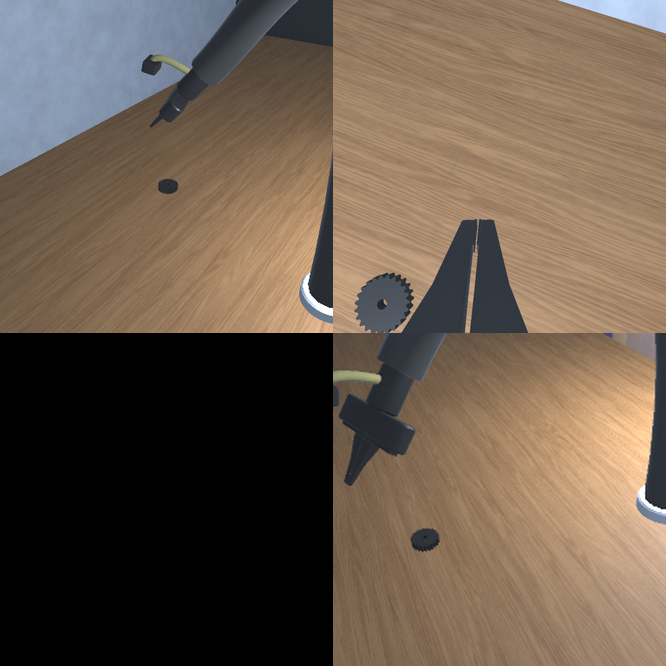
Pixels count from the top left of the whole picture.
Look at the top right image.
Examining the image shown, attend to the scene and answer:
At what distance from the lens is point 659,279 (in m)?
0.209

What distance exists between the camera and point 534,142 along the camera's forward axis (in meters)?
0.238

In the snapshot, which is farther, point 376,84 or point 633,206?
point 376,84

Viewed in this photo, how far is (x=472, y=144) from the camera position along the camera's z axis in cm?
23.7

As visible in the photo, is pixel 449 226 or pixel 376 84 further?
pixel 376 84

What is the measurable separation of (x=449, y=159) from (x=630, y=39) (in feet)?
0.754

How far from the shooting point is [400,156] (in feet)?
0.770

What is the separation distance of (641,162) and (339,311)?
0.966 feet

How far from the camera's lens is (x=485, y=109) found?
24.6 centimetres

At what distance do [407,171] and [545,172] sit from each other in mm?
129

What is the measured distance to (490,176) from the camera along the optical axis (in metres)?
0.230

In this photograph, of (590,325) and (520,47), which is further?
(520,47)

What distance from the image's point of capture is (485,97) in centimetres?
24.9

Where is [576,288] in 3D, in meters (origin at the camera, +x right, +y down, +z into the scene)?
(0.065, 0.102, 0.208)

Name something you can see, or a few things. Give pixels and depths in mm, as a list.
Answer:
- gear [376,306]: 194 mm

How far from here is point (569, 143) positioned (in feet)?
0.779

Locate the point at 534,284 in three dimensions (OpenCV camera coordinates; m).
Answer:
(0.030, 0.099, 0.209)

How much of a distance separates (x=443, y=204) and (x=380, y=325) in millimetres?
103
